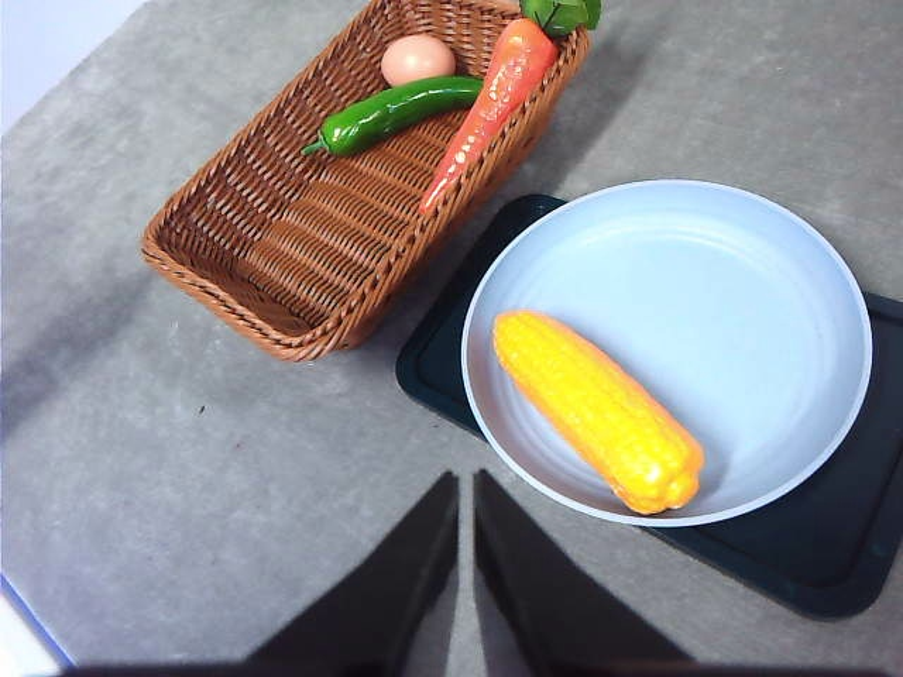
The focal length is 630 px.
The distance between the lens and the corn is 296 millimeters.
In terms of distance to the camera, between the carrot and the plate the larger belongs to the carrot.
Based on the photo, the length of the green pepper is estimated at 141 millimeters.
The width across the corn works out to 44 millimeters.
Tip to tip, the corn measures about 136 millimeters.
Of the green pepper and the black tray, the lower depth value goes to the black tray.
